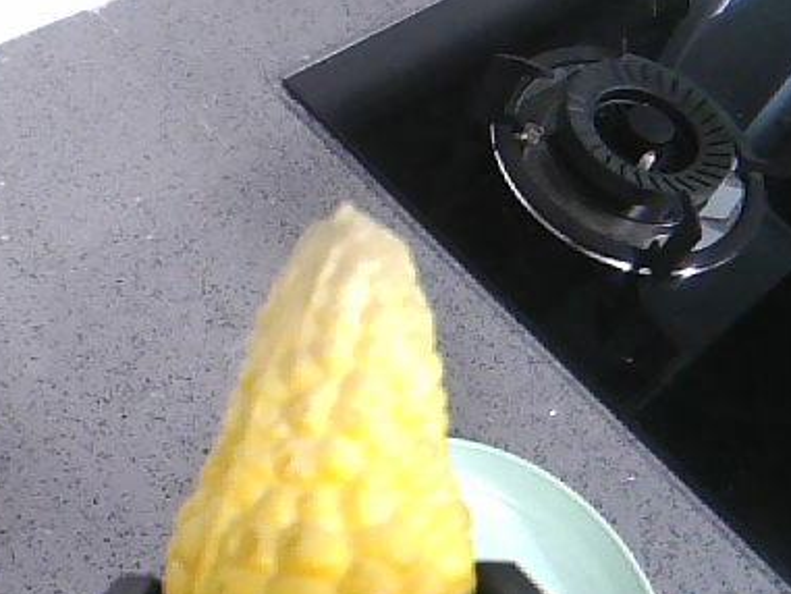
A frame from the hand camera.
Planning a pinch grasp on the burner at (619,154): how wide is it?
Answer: The span of the burner at (619,154) from edge to edge is 144 mm.
